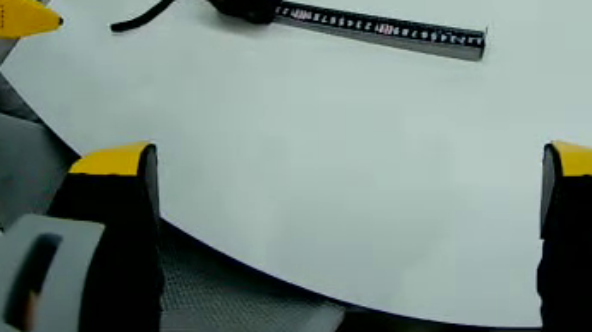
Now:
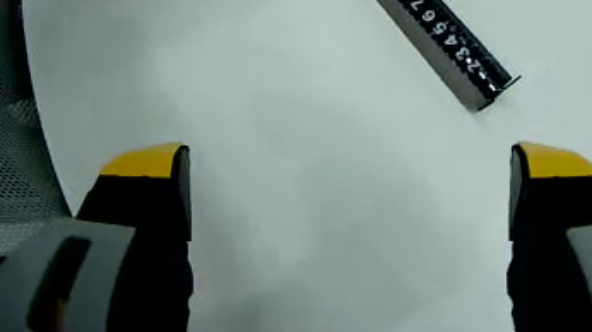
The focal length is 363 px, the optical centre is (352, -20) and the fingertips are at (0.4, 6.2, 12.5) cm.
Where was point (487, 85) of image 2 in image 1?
[476, 42]
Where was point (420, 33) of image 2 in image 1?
[426, 44]
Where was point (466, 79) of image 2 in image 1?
[464, 47]
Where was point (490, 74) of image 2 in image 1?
[473, 37]
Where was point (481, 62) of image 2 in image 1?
[465, 36]
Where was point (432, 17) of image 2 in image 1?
[426, 34]
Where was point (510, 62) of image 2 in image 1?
[477, 29]
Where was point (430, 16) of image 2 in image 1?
[425, 34]
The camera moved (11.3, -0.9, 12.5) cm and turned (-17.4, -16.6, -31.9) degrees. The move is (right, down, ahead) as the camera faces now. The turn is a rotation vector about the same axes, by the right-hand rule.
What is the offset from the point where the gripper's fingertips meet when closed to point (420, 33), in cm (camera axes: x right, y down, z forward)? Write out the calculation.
In image 1: (426, 44)
Lens distortion: small
With the camera's turn undone = (426, 44) rotated by (17.4, 16.6, 31.9) degrees = (518, 1)
Disparity in x = 518 - 420 = 98 px
Pixels from centre = 518 - 352 = 166 px
Depth = (focal length * move right - pixels from centre * move ahead) / disparity = (363 * 11.3 - 166 * 12.5) / 98 = (4101.9 - 2075) / 98 = 2026.9 / 98 = 20.7 cm
Right of the camera = (x - centre x) * depth / focal length = (420 - 352) * 20.7 / 363 = 3.9 cm
Down from the camera = (y - centre y) * depth / focal length = (33 - (-20)) * 20.7 / 363 = 3.0 cm
From the fingertips = (right, down, depth) - fingertips = (3.9, 3.0, 20.7) - (0.4, 6.2, 12.5) = (3.5, -3.2, 8.2) cm
Between the fingers? no
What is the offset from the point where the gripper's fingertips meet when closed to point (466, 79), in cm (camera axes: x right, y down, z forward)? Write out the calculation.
In image 1: (464, 47)
Lens distortion: small
With the camera's turn undone = (464, 47) rotated by (17.4, 16.6, 31.9) degrees = (553, 26)
Disparity in x = 553 - 466 = 87 px
Pixels from centre = 553 - 352 = 201 px
Depth = (focal length * move right - pixels from centre * move ahead) / disparity = (363 * 11.3 - 201 * 12.5) / 87 = (4101.9 - 2512.5) / 87 = 1589.4 / 87 = 18.3 cm
Right of the camera ~ 6.1 cm
Down from the camera ~ 5.3 cm
From the fingertips = (right, down, depth) - fingertips = (6.1, 5.3, 18.3) - (0.4, 6.2, 12.5) = (5.7, -0.9, 5.8) cm
Between the fingers? no
